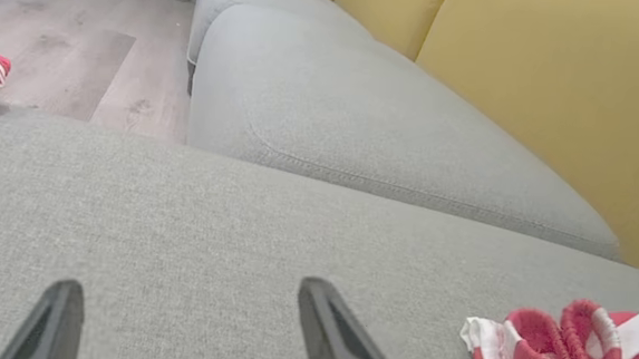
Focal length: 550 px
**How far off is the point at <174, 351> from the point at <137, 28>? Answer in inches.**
roughly 99.3 inches

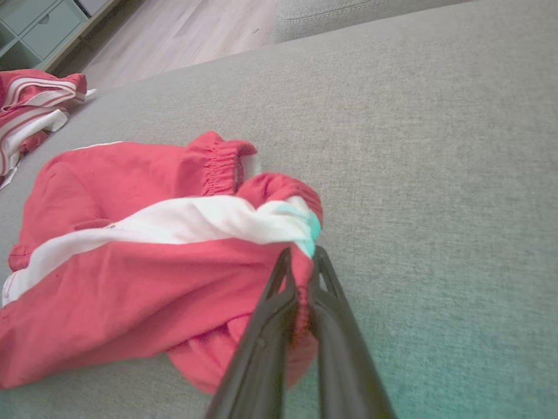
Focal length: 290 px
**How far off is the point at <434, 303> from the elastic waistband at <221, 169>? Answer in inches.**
roughly 5.3 inches

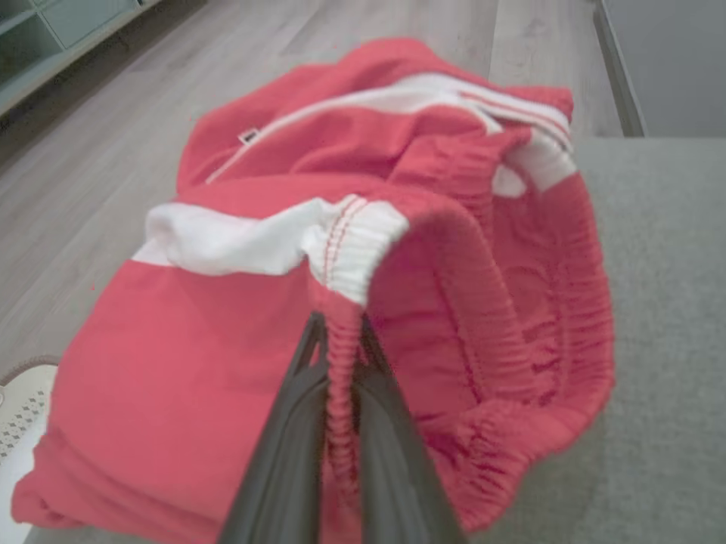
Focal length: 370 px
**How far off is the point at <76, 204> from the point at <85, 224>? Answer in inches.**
roughly 5.3 inches

